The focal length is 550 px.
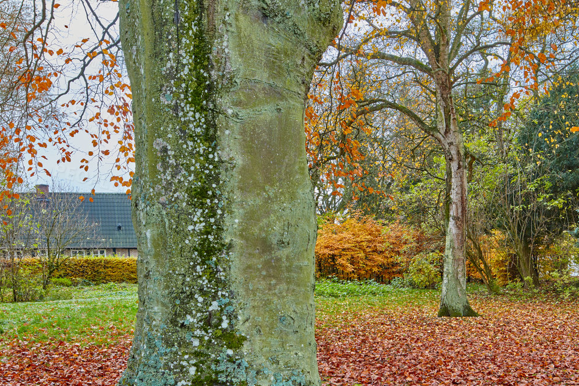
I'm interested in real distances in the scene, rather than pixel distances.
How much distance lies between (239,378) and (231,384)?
0.16 ft

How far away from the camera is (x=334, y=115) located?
965 cm

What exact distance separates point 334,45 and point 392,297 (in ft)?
32.6

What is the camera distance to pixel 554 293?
49.4ft

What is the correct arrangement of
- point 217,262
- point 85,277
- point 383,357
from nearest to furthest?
point 217,262, point 383,357, point 85,277

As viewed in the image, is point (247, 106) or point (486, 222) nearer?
point (247, 106)

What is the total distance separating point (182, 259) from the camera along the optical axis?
3.03 m

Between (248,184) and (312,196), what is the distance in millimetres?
427

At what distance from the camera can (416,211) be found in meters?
17.1

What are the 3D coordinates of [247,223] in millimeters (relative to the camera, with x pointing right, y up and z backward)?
(-216, -166, -3012)

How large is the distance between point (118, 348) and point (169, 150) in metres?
5.59

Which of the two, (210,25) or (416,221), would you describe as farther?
(416,221)

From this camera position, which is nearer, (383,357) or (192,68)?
(192,68)

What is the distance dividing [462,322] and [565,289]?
7053 mm

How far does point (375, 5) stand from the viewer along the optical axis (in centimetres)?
957

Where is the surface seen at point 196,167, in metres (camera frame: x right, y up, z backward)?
(-0.49, 0.14, -3.04)

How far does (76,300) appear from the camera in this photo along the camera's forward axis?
595 inches

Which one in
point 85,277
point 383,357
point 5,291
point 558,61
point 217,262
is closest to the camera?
point 217,262

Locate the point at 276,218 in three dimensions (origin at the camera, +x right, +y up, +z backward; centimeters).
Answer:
(-6, -14, -306)

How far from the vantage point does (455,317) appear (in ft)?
34.7

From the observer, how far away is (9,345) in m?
7.96

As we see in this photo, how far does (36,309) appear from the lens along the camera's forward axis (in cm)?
1228

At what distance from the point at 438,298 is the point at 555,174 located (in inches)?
199
